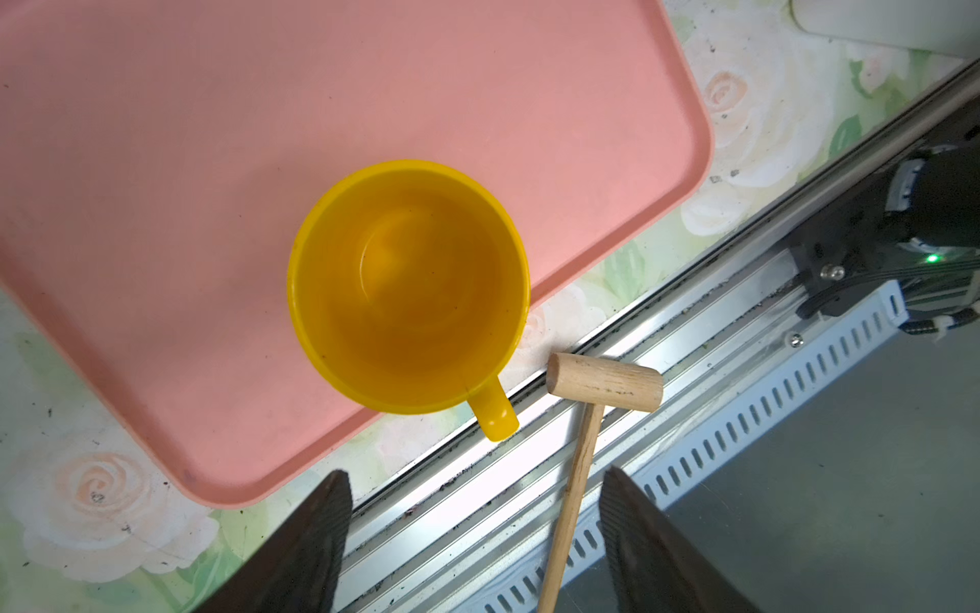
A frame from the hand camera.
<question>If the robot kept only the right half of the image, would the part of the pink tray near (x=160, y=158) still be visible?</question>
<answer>No</answer>
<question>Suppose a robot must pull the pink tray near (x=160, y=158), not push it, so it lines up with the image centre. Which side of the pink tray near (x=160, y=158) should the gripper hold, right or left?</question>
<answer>Right</answer>
